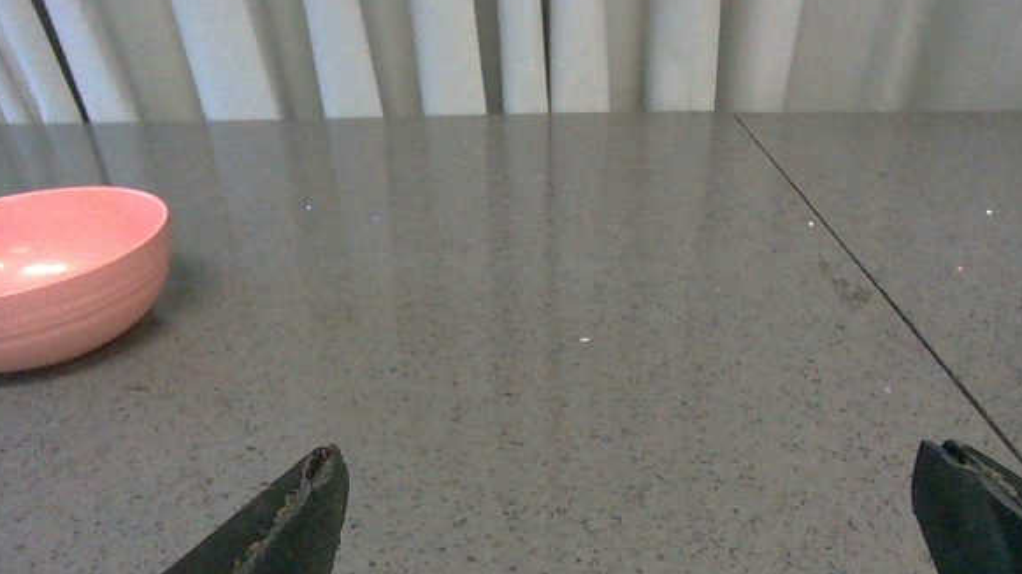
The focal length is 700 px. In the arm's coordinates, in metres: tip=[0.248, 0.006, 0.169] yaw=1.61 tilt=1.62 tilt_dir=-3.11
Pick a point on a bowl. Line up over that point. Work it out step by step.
Bowl: pixel (78, 251)
Spot straight below the gripper: below the picture
Error right in the picture ~ -0.280 m
Error up in the picture ~ 0.283 m
Picture right, in the arm's axes = (cos(yaw), sin(yaw)) = (cos(1.61), sin(1.61)) = (-0.039, 0.999)
Picture up, in the arm's axes = (-sin(yaw), cos(yaw)) = (-0.999, -0.039)
Move = error right * picture right + error up * picture up = -0.280 * (-0.039, 0.999) + 0.283 * (-0.999, -0.039) = (-0.272, -0.291) m
Goal = tip + move = (0.248, 0.006) + (-0.272, -0.291) = (-0.024, -0.285) m
Distance to move = sqrt((-0.272)**2 + (-0.291)**2) = 0.398 m
Lined up before moving (within 0.02 m)? 0.398 >= 0.02, so no
